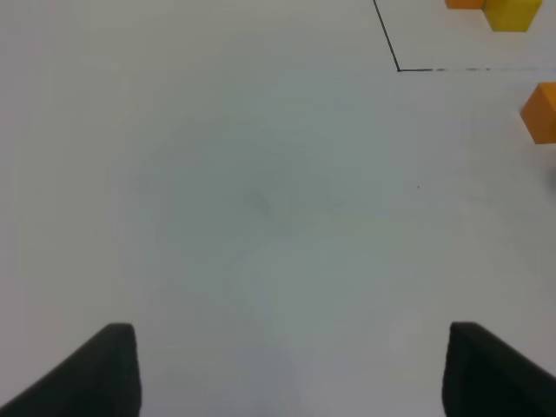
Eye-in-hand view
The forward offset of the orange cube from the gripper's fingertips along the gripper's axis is 0.360 m.
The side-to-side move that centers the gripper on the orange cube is 0.225 m right.
